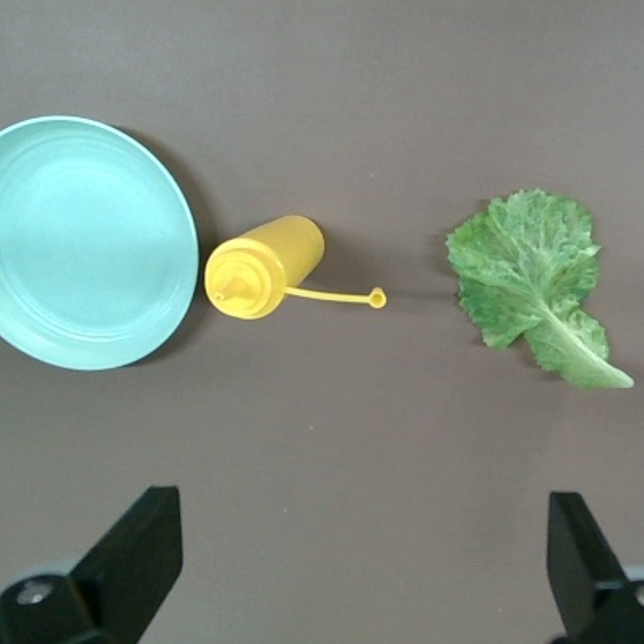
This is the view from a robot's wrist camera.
Query: Needed: the hand-frame displacement taking the fingertips to the yellow squeeze bottle. In inches, please. Number only. Use signs: + is right and down and forward.
Result: [-3.0, -1.6, 7.6]
Query: Needed: the hand-frame displacement taking the fingertips to the green lettuce leaf. In inches, please. Number only. Positive means right and down and forward.
Result: [3.9, -1.4, 12.4]
Query: Needed: the hand-frame displacement taking the fingertips to the mint-green plate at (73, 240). In inches, please. Number only. Count right and down and forward as positive.
Result: [-10.2, -1.9, 13.8]
